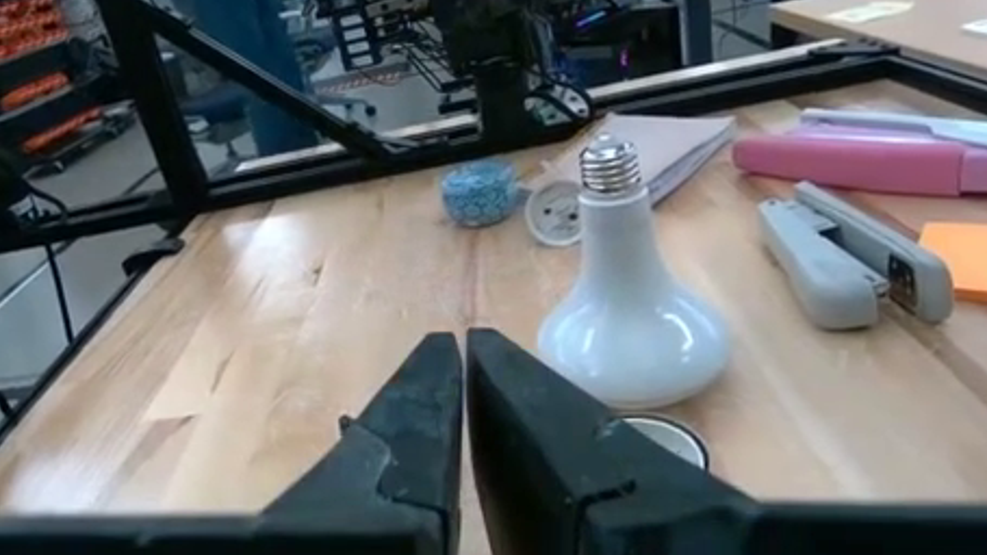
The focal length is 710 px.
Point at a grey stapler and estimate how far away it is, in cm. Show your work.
Location: (855, 263)
Edges: (761, 223), (932, 322)
Apparent size = sqrt((932 - 761)**2 + (322 - 223)**2) = 198 px
True size ~ 10.3 cm
Distance = focal length * true size / apparent size = 710 * 10.3 / 198 = 36.9 cm
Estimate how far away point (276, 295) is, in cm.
53.9
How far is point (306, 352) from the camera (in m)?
0.456
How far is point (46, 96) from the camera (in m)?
0.807
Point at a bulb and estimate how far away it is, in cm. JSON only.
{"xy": [632, 332], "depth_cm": 32.3}
